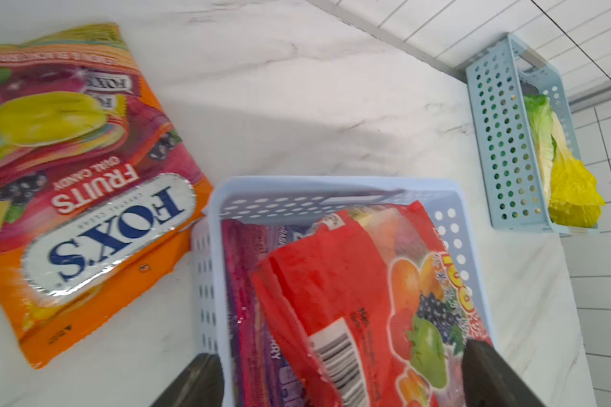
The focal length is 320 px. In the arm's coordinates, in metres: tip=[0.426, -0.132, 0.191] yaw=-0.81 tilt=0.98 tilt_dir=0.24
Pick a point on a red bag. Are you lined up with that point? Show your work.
Red bag: pixel (367, 304)
Going straight down, the gripper lands at: (215, 338)
Offset right in the picture ≈ 0.068 m
Offset up in the picture ≈ 0.015 m
Picture right, in the arm's axes = (cos(yaw), sin(yaw)) = (cos(-0.81), sin(-0.81)) = (0.689, -0.724)
Picture up, in the arm's axes = (-sin(yaw), cos(yaw)) = (0.724, 0.689)
Move = offset right · picture right + offset up · picture up = 0.068 · (0.689, -0.724) + 0.015 · (0.724, 0.689) = (0.058, -0.039) m
New position = tip + move = (0.426, -0.132) + (0.058, -0.039) = (0.484, -0.171) m
Distance to move = √(0.058² + (-0.039)²) = 0.070 m
Lined up (within 0.02 m)? 0.070 ≥ 0.02, so no
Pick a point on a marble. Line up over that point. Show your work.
Marble: pixel (286, 96)
Going straight down, the gripper lands at: (215, 338)
Offset right in the picture ≈ 0.081 m
Offset up in the picture ≈ 0.204 m
Picture right, in the arm's axes = (cos(yaw), sin(yaw)) = (cos(-0.81), sin(-0.81)) = (0.689, -0.724)
Picture up, in the arm's axes = (-sin(yaw), cos(yaw)) = (0.724, 0.689)
Move = offset right · picture right + offset up · picture up = 0.081 · (0.689, -0.724) + 0.204 · (0.724, 0.689) = (0.204, 0.082) m
New position = tip + move = (0.426, -0.132) + (0.204, 0.082) = (0.630, -0.050) m
Distance to move = √(0.204² + 0.082²) = 0.220 m
Lined up before the move (within 0.02 m)? 0.220 ≥ 0.02, so no
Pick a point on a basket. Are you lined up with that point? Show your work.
Basket: pixel (251, 200)
Going straight down, the gripper lands at: (215, 338)
Offset right in the picture ≈ 0.018 m
Offset up in the picture ≈ 0.073 m
Picture right, in the arm's axes = (cos(yaw), sin(yaw)) = (cos(-0.81), sin(-0.81)) = (0.689, -0.724)
Picture up, in the arm's axes = (-sin(yaw), cos(yaw)) = (0.724, 0.689)
Move = offset right · picture right + offset up · picture up = 0.018 · (0.689, -0.724) + 0.073 · (0.724, 0.689) = (0.065, 0.037) m
New position = tip + move = (0.426, -0.132) + (0.065, 0.037) = (0.491, -0.095) m
Distance to move = √(0.065² + 0.037²) = 0.075 m
Lined up (within 0.02 m)? 0.075 ≥ 0.02, so no
